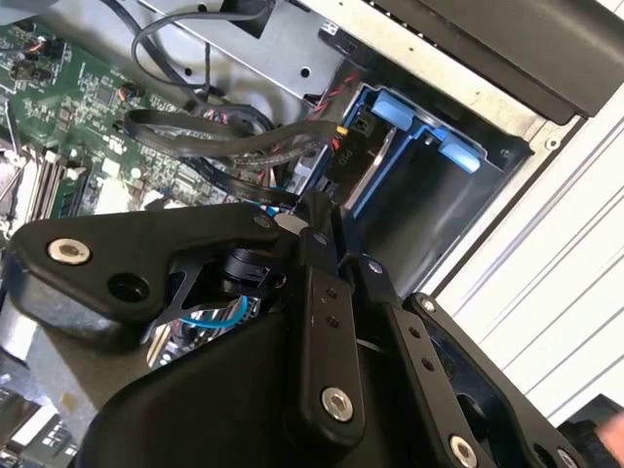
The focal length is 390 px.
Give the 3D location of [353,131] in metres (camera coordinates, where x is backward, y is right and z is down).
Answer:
(-0.159, 0.018, -0.042)

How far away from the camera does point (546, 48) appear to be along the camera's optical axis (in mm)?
127

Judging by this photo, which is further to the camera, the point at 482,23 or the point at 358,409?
the point at 482,23

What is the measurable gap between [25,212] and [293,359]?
36.7 centimetres

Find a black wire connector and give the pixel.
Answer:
(343, 146)

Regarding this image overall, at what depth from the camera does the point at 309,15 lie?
19.2 centimetres

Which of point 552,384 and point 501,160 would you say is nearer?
point 501,160

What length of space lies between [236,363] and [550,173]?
0.32 metres

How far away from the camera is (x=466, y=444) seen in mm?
66

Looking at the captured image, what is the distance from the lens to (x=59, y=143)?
1.034 ft

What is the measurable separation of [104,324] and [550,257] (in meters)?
0.36

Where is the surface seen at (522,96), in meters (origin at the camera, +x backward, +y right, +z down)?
(-0.133, 0.074, -0.048)

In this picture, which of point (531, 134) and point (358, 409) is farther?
point (531, 134)

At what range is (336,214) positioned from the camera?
0.15m

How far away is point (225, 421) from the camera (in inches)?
2.43

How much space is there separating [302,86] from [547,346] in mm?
336

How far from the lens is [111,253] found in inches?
2.97

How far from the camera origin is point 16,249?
67 millimetres
